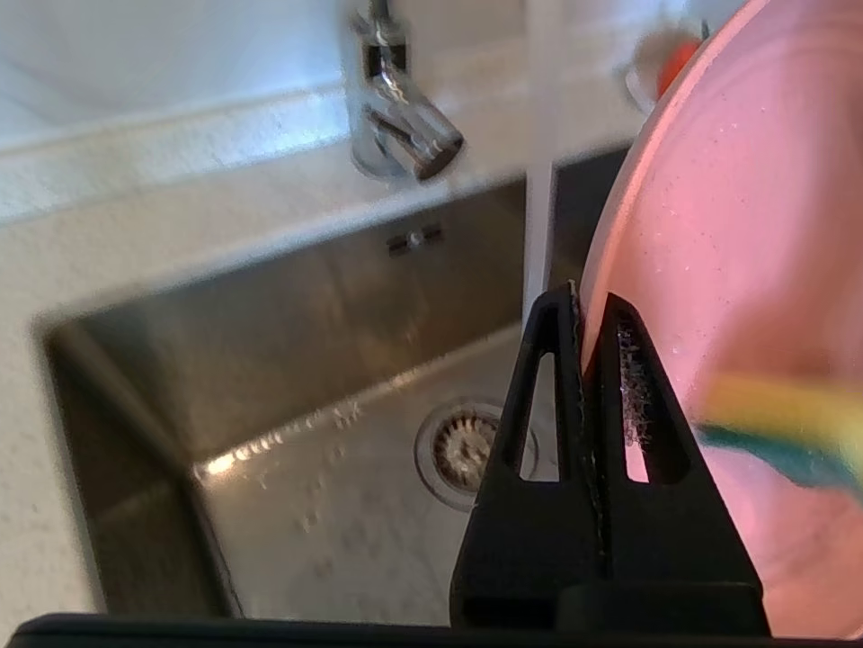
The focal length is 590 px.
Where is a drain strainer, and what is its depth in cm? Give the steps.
Location: (460, 426)
Opposite edges: (437, 497), (467, 400)
Size in pixels = √((467 - 437)² + (497 - 400)²) = 102 px
True size ≈ 9.9 cm
Depth = focal length × true size / size in pixels = 590 × 9.9 / 102 = 57.3 cm
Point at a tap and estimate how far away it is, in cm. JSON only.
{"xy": [404, 136], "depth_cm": 38.9}
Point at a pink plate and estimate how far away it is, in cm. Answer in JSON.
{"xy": [820, 246], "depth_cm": 17.4}
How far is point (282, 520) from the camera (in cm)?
48.3
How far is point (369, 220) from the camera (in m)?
0.433
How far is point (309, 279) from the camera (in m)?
0.436
